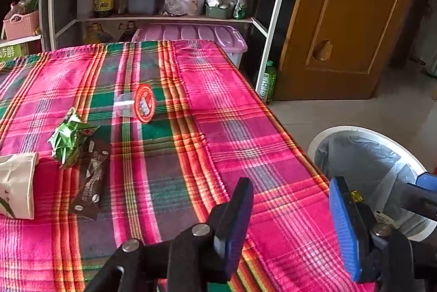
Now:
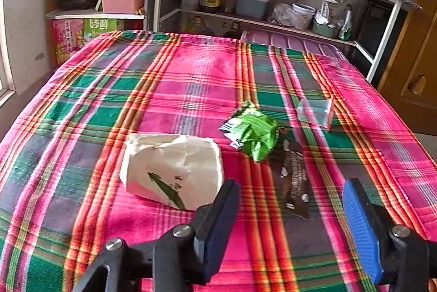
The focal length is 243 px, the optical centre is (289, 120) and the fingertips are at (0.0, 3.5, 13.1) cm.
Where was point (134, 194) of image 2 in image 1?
out of view
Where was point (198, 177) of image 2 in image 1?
[17, 189]
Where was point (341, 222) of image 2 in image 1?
[131, 222]
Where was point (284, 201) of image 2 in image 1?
[75, 204]
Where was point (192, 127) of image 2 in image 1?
[32, 144]
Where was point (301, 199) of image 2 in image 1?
[92, 200]
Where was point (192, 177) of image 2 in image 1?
[13, 190]
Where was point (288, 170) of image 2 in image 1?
[90, 172]
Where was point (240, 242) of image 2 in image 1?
[47, 243]
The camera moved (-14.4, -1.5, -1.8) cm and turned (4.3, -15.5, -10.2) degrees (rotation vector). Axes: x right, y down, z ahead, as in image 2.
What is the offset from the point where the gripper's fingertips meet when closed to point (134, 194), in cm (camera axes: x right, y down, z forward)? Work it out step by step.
Match in image 1: out of view, so can't triangulate
Estimated depth ≈ 15.6 cm
Right of the camera ≈ -12.2 cm
Down from the camera ≈ 5.8 cm
From the fingertips = (right, down, depth) - fingertips = (-12.2, 5.8, 15.6) - (0.0, 3.5, 13.1) = (-12.2, 2.3, 2.5) cm
Between the fingers? no
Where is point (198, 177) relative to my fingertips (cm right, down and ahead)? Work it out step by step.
Match in image 1: (17, 189)
Lens distortion: too large to triangulate
Estimated depth ≈ 17.0 cm
Right of the camera ≈ -6.8 cm
Down from the camera ≈ 4.2 cm
From the fingertips = (right, down, depth) - fingertips = (-6.8, 4.2, 17.0) - (0.0, 3.5, 13.1) = (-6.8, 0.7, 3.9) cm
Between the fingers? no
